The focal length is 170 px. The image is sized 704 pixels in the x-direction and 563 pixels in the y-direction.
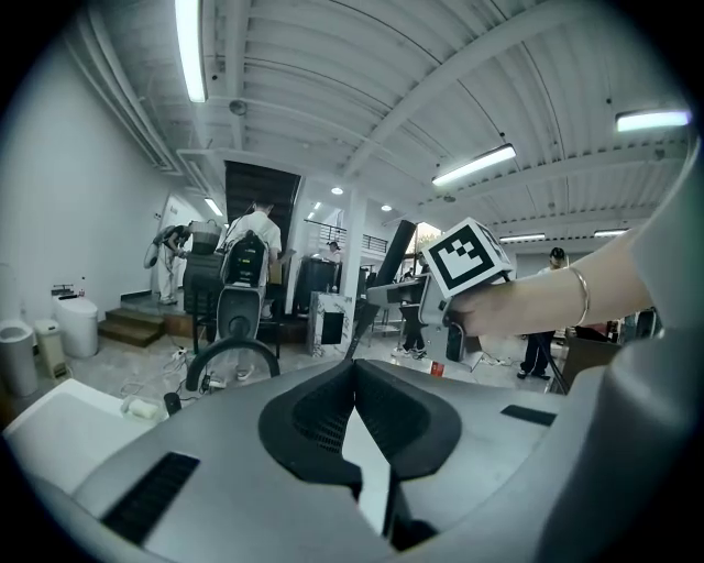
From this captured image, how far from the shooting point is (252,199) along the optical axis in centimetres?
292.3

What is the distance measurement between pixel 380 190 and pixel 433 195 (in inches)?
46.74

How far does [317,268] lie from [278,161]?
74.87 inches

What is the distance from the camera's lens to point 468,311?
0.546 ft

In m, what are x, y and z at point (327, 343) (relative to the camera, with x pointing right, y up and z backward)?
(-0.346, -0.908, -2.194)

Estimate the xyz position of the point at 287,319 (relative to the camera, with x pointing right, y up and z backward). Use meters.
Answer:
(-1.044, -0.672, -2.549)

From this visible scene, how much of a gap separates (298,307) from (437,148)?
131.16 inches

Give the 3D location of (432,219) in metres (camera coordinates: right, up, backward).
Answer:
(2.120, 1.548, -4.017)

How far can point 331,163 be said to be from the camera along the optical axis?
8.572 ft

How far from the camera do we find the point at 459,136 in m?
1.592

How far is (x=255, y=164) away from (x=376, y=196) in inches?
91.22

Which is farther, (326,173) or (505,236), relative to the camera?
(505,236)

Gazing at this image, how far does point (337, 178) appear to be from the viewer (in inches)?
106.85

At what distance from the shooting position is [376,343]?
296.0 cm

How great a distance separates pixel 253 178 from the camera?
2610mm

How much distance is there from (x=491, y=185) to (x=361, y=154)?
2.327m

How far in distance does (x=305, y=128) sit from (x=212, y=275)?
2480 millimetres

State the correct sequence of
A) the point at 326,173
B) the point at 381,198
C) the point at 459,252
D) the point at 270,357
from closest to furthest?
the point at 459,252
the point at 270,357
the point at 326,173
the point at 381,198

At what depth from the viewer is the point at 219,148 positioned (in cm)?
173.9

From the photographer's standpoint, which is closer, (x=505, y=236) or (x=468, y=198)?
(x=468, y=198)

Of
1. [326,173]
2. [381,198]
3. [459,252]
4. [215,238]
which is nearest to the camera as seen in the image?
[459,252]

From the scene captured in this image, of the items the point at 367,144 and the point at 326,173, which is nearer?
the point at 367,144

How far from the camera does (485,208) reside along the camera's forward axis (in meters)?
3.130
